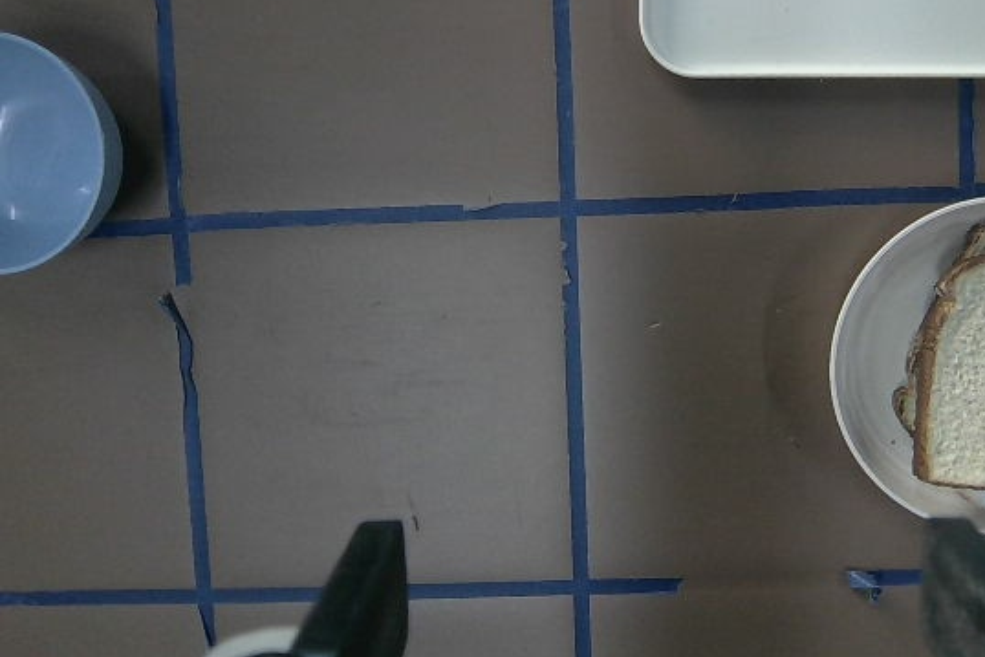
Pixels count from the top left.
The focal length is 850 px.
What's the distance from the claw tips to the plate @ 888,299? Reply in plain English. Measured from the fingertips, the plate @ 888,299 is 15.3 in away.
